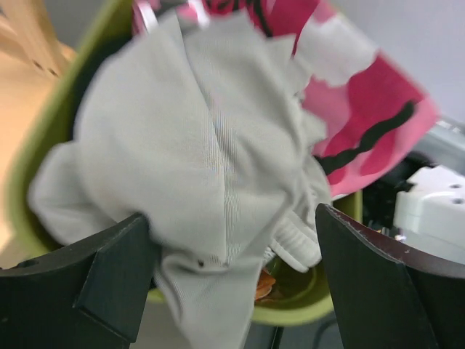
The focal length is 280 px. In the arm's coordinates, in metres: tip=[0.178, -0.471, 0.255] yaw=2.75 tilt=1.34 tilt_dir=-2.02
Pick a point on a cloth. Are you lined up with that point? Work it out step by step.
Cloth: pixel (196, 134)
Where the gripper would land if lowered vertically: (228, 225)
Gap right in the picture ≈ -0.025 m
Gap up in the picture ≈ 0.047 m
Picture right, in the arm's axes = (cos(yaw), sin(yaw)) = (cos(2.75), sin(2.75)) = (-0.924, 0.382)
Picture up, in the arm's axes = (-sin(yaw), cos(yaw)) = (-0.382, -0.924)
Move = gap right × picture right + gap up × picture up = -0.025 × (-0.924, 0.382) + 0.047 × (-0.382, -0.924) = (0.005, -0.053) m
Goal = tip + move = (0.178, -0.471) + (0.005, -0.053) = (0.183, -0.524) m
Length of the move = √(0.005² + (-0.053)²) = 0.053 m
Lined up (within 0.02 m)? 0.053 ≥ 0.02, so no
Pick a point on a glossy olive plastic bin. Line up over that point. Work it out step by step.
Glossy olive plastic bin: pixel (309, 305)
Where the gripper would land if lowered vertically: (228, 225)
Gap right in the picture ≈ 0.074 m
Gap up in the picture ≈ -0.042 m
Picture right, in the arm's axes = (cos(yaw), sin(yaw)) = (cos(2.75), sin(2.75)) = (-0.924, 0.382)
Picture up, in the arm's axes = (-sin(yaw), cos(yaw)) = (-0.382, -0.924)
Move = gap right × picture right + gap up × picture up = 0.074 × (-0.924, 0.382) + (-0.042) × (-0.382, -0.924) = (-0.052, 0.067) m
Goal = tip + move = (0.178, -0.471) + (-0.052, 0.067) = (0.126, -0.404) m
Length of the move = √((-0.052)² + 0.067²) = 0.085 m
Lined up to begin with (within 0.02 m)? 0.085 ≥ 0.02, so no
